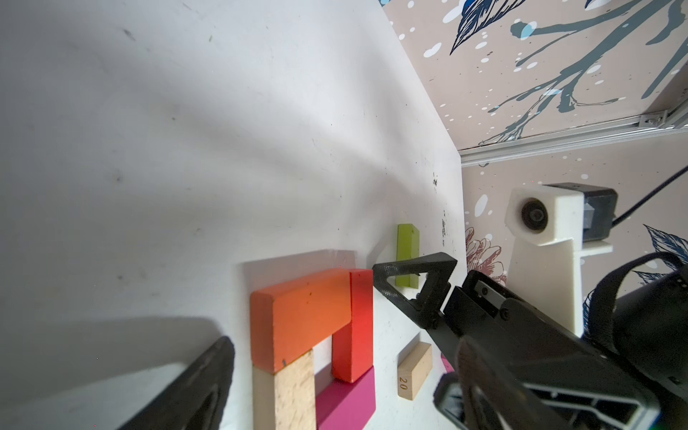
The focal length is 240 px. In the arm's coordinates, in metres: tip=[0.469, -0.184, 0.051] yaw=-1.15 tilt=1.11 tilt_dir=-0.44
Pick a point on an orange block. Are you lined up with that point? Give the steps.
Orange block: at (299, 309)
Where the gripper would land if it went straight down: (296, 335)
Error right in the picture ≈ 0.001 m
Error up in the picture ≈ 0.010 m
Picture right, in the arm's axes = (cos(yaw), sin(yaw)) = (cos(-1.15), sin(-1.15)) = (0.408, -0.913)
Picture up, in the arm's axes = (-sin(yaw), cos(yaw)) = (0.913, 0.408)
Move = error right · picture right + error up · picture up = 0.001 · (0.408, -0.913) + 0.010 · (0.913, 0.408) = (0.010, 0.003) m
Goal = tip + move = (0.469, -0.184) + (0.010, 0.003) = (0.479, -0.181) m
Distance to move = √(0.010² + 0.003²) = 0.010 m
Lined up (within 0.02 m)? 0.010 < 0.02, so yes
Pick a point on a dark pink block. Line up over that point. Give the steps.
Dark pink block: at (345, 405)
Where the gripper would land if it went straight down: (296, 335)
Error right in the picture ≈ 0.042 m
Error up in the picture ≈ -0.046 m
Picture right, in the arm's axes = (cos(yaw), sin(yaw)) = (cos(-1.15), sin(-1.15)) = (0.408, -0.913)
Picture up, in the arm's axes = (-sin(yaw), cos(yaw)) = (0.913, 0.408)
Move = error right · picture right + error up · picture up = 0.042 · (0.408, -0.913) + (-0.046) · (0.913, 0.408) = (-0.025, -0.057) m
Goal = tip + move = (0.469, -0.184) + (-0.025, -0.057) = (0.444, -0.241) m
Distance to move = √((-0.025)² + (-0.057)²) = 0.062 m
Lined up to begin with (within 0.02 m)? 0.062 ≥ 0.02, so no
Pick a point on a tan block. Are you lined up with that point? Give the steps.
Tan block: at (285, 390)
Where the gripper would land if it went straight down: (296, 335)
Error right in the picture ≈ -0.004 m
Error up in the picture ≈ -0.019 m
Picture right, in the arm's axes = (cos(yaw), sin(yaw)) = (cos(-1.15), sin(-1.15)) = (0.408, -0.913)
Picture up, in the arm's axes = (-sin(yaw), cos(yaw)) = (0.913, 0.408)
Move = error right · picture right + error up · picture up = -0.004 · (0.408, -0.913) + (-0.019) · (0.913, 0.408) = (-0.019, -0.004) m
Goal = tip + move = (0.469, -0.184) + (-0.019, -0.004) = (0.450, -0.188) m
Distance to move = √((-0.019)² + (-0.004)²) = 0.019 m
Lined up (within 0.02 m)? 0.019 < 0.02, so yes
